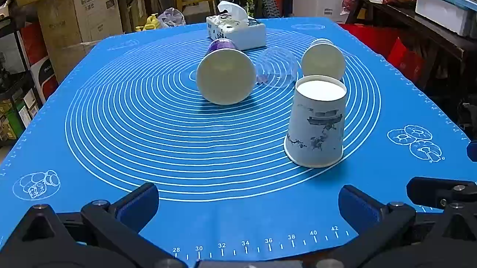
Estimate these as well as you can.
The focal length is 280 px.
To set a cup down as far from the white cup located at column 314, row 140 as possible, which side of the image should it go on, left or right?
left
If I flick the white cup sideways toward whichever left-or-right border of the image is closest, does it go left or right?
right
